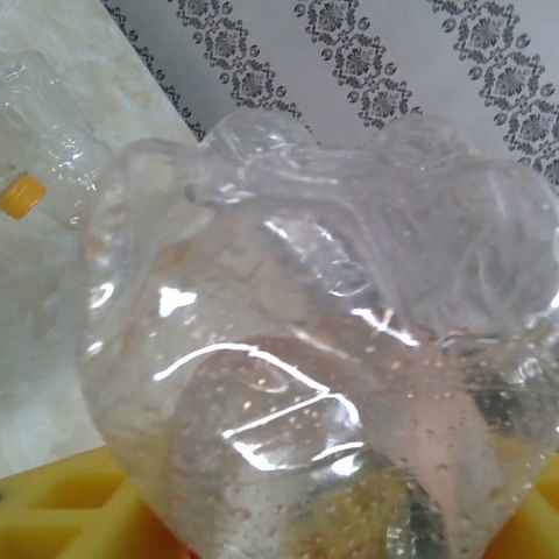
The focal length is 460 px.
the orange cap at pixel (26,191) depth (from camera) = 30.7 cm
